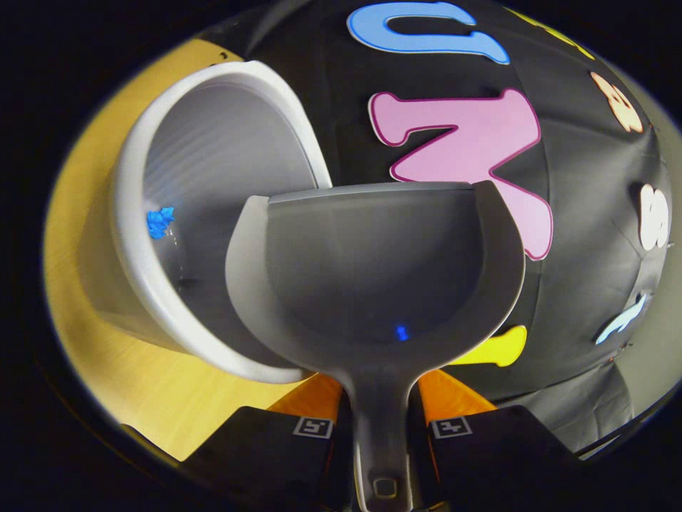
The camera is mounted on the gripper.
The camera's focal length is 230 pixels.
[request] From where this photo was taken, how far away is the dustpan seen at (377, 263)?
[reply] 16.3 centimeters
[request] Along the viewing direction, how far away is the spot at pixel (342, 95)?
[reply] 29.3 centimeters
[request] Compute the norm of the vector from the dustpan seen at (377, 263) to the spot at pixel (391, 222).
[reply] 3.6 centimeters
[request] How much distance separates the camera from the spot at pixel (530, 358)?
[reply] 40.7 centimeters
[request] How far off is the spot at pixel (535, 281) from whoever took this picture?
[reply] 33.4 centimeters
[request] From the camera's point of view, how much farther is the spot at pixel (540, 251) than the spot at pixel (391, 222)?
[reply] 14.2 centimeters
[request] Has the spot at pixel (532, 215) got more than 20 centimeters of space between it and the camera?
[reply] yep
